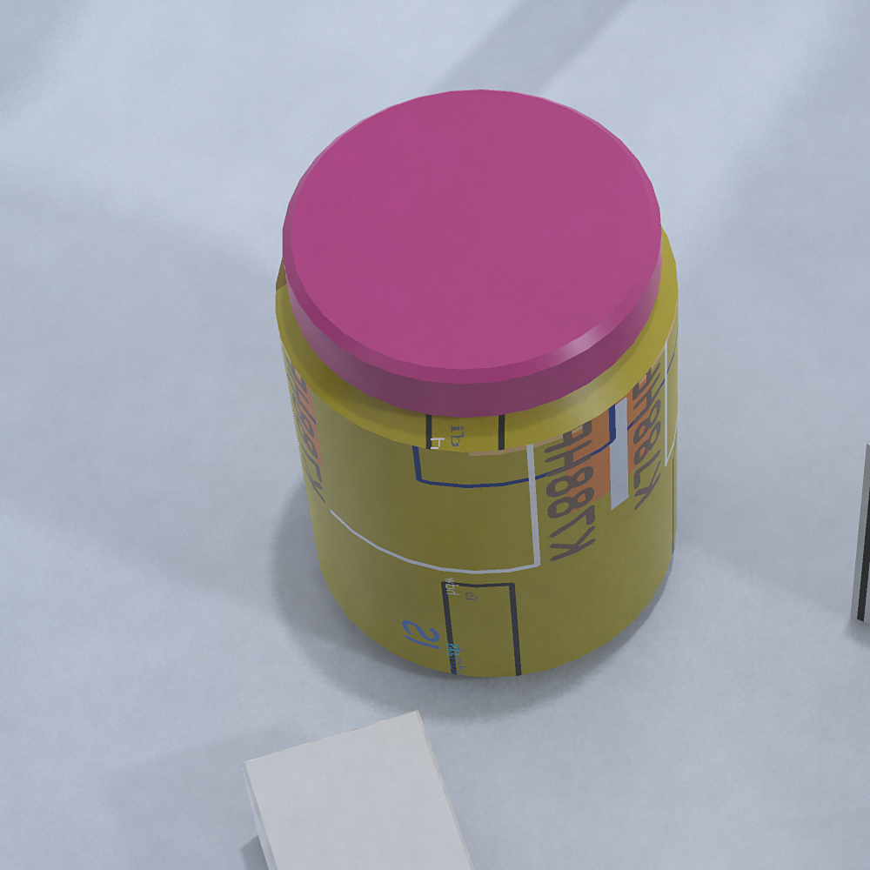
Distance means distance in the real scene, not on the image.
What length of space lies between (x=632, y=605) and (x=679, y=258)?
109mm

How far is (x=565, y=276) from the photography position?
1.914ft

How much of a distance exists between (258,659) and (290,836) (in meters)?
0.071

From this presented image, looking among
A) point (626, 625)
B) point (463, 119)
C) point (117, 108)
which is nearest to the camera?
point (463, 119)

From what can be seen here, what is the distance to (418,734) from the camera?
2.024ft

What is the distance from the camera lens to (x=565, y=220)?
591 millimetres

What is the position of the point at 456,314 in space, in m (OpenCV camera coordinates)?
(0.004, -0.023, 0.580)

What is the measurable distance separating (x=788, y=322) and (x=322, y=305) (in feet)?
0.553

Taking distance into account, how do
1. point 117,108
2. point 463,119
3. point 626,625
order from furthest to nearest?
point 117,108, point 626,625, point 463,119

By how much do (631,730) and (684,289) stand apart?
4.84 inches

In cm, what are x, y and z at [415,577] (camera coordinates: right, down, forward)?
(-0.4, 3.0, 62.7)

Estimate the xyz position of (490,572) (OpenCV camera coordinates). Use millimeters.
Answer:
(11, 28, 620)

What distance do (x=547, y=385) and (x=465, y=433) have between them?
0.064 ft

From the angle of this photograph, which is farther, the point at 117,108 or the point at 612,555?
the point at 117,108

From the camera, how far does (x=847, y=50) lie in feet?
2.503

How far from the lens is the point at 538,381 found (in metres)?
0.575

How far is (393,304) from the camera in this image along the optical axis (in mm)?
582

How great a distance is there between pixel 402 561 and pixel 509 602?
0.025 m

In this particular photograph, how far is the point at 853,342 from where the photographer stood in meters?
0.709

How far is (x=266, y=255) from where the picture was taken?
2.413 ft

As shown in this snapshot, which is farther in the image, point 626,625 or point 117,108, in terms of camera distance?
point 117,108

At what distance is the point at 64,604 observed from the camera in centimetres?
68.0
